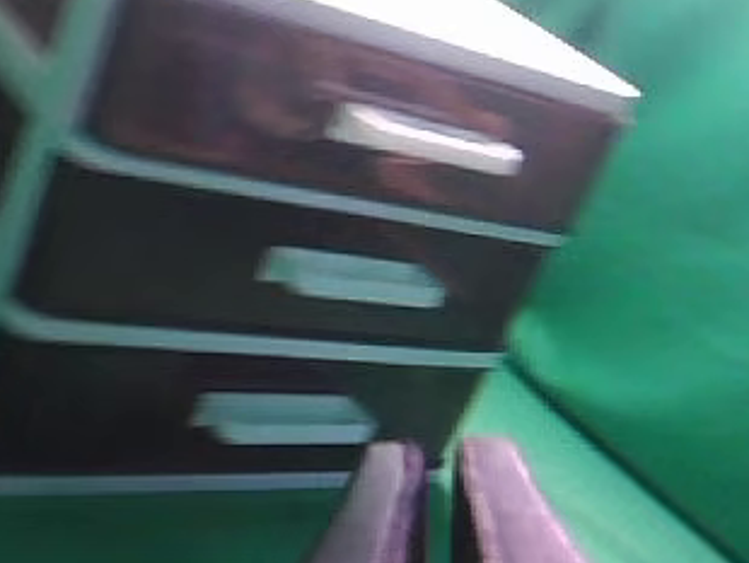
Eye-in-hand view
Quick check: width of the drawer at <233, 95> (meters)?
It's about 0.078 m across.

